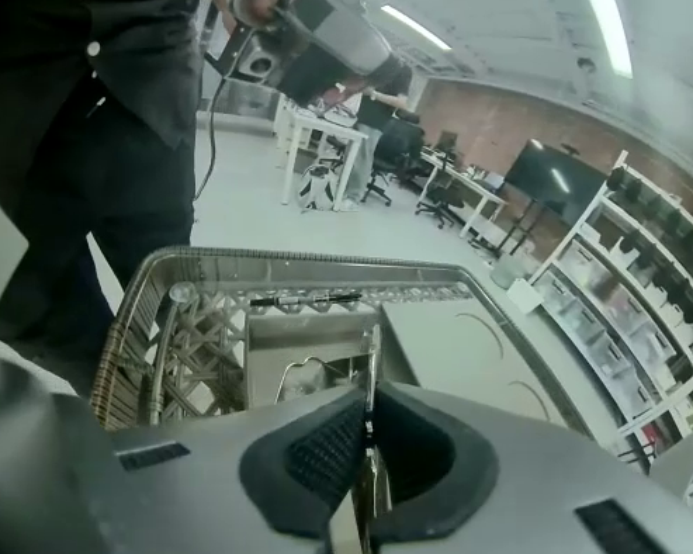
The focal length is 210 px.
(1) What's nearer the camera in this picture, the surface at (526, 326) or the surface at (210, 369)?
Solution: The surface at (210, 369)
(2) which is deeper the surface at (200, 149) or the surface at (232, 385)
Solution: The surface at (200, 149)
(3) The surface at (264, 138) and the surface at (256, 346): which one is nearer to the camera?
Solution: The surface at (256, 346)
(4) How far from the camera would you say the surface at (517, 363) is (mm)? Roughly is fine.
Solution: 216 mm
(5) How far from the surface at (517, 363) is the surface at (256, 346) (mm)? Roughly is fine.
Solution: 323 mm
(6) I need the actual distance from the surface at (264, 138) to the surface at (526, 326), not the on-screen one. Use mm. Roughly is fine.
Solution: 5212 mm
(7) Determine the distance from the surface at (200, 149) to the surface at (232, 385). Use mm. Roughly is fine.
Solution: 3579 mm
